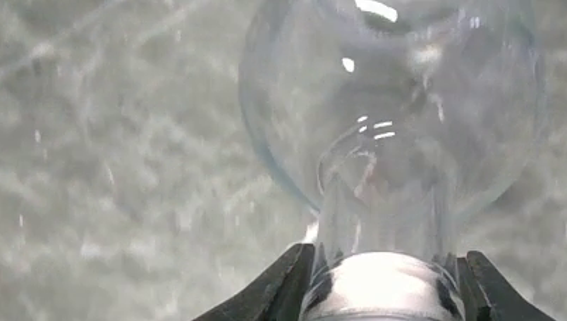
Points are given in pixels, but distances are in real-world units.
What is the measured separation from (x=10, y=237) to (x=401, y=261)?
277 mm

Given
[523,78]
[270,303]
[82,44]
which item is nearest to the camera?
[270,303]

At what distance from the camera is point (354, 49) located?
163 mm

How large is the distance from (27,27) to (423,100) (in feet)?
0.93

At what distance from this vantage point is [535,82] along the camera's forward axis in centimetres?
15.5

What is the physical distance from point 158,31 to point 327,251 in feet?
0.81

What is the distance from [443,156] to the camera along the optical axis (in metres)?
0.15

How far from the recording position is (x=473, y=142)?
0.15 meters

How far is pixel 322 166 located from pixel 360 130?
0.01 meters

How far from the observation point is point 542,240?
0.26m

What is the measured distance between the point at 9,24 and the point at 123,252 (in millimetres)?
149

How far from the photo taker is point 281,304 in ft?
0.35

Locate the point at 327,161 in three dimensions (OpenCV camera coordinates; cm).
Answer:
(1.2, 0.0, 16.0)

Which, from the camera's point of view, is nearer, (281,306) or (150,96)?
(281,306)

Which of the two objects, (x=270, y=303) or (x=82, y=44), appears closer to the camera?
(x=270, y=303)

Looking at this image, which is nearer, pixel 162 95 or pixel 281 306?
pixel 281 306

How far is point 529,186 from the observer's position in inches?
10.52

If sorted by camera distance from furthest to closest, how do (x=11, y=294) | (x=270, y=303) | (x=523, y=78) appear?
(x=11, y=294) > (x=523, y=78) > (x=270, y=303)

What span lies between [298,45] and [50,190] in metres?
0.21

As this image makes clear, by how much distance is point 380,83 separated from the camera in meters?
0.16

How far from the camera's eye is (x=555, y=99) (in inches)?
10.76

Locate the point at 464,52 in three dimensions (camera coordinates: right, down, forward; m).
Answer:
(0.047, -0.028, 0.154)

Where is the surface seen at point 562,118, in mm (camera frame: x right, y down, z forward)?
(130, -20, 270)
